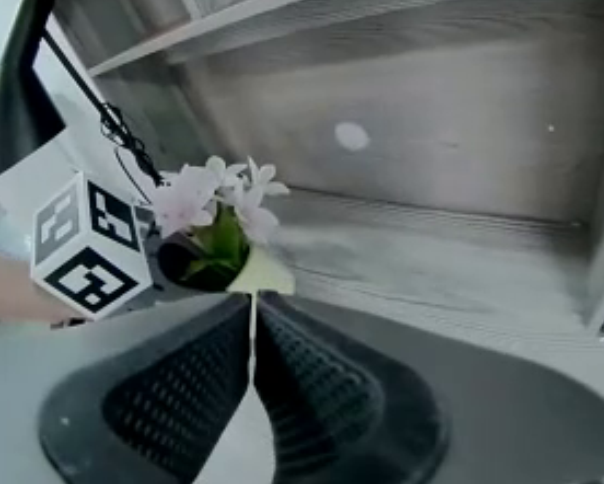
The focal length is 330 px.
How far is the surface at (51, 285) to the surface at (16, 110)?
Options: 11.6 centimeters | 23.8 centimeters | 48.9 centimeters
23.8 centimeters
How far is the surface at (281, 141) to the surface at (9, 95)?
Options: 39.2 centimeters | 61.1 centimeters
39.2 centimeters
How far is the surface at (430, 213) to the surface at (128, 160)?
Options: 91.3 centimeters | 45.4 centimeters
45.4 centimeters
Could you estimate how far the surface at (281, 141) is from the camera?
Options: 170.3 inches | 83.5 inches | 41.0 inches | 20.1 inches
20.1 inches
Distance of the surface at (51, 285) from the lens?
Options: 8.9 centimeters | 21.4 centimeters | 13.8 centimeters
21.4 centimeters
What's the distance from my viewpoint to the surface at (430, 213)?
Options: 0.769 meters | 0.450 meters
0.450 meters
